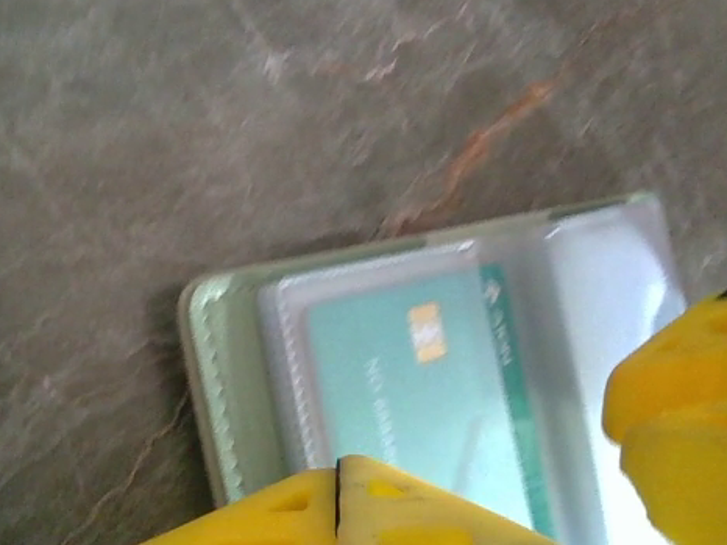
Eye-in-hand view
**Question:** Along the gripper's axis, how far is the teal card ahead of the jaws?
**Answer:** 3.0 centimetres

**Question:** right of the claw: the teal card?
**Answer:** yes

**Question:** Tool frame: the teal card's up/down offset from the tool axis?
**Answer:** up: 0.4 centimetres

